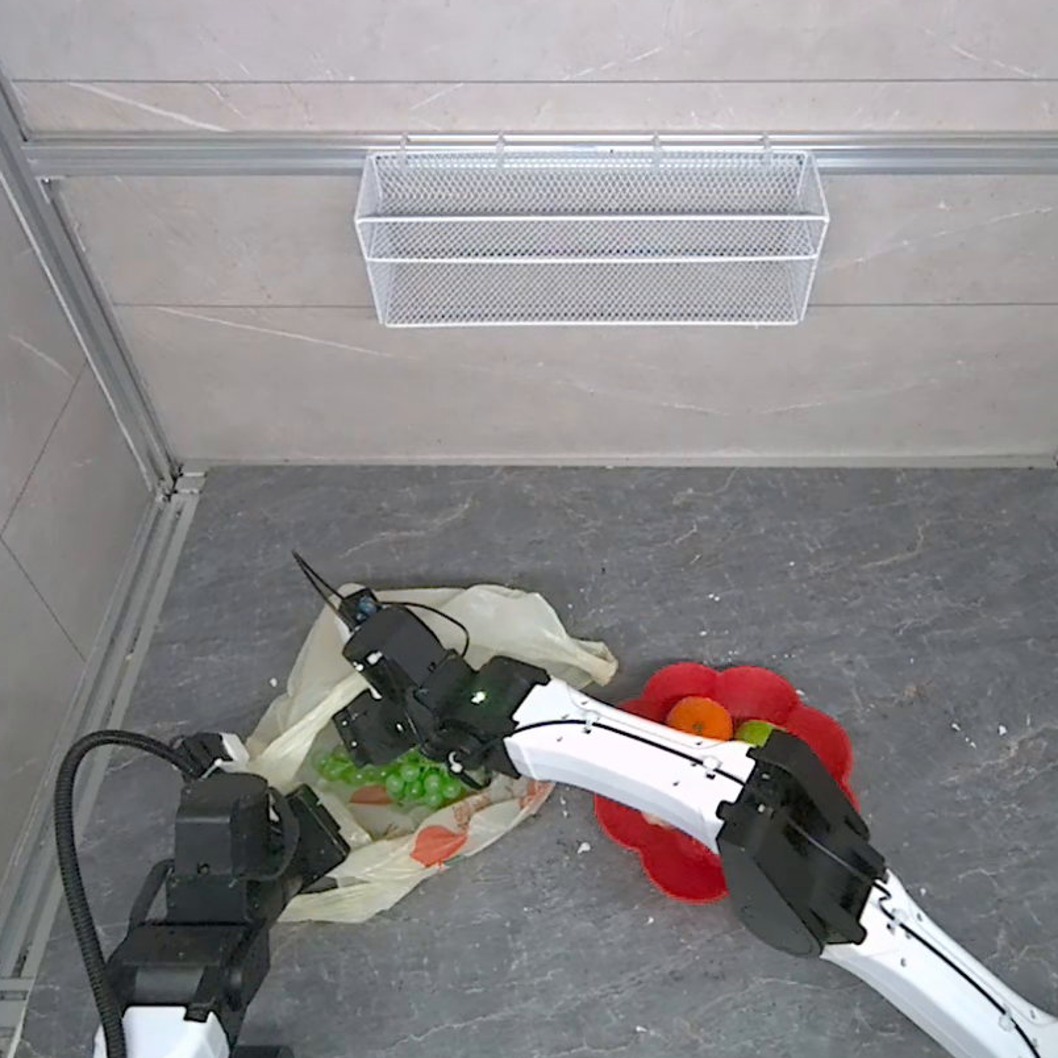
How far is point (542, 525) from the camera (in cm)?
117.0
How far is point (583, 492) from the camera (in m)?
1.205
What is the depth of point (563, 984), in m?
0.835
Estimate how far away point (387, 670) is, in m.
0.747
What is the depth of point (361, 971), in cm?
84.1
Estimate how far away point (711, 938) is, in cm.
85.8
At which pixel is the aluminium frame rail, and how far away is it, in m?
(178, 487), 1.239 m
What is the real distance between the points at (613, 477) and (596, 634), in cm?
24.2
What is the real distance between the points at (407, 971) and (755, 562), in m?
0.586
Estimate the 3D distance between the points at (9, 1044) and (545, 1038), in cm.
45.1
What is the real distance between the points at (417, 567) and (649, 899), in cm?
46.3
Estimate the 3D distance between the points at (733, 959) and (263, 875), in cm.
41.9
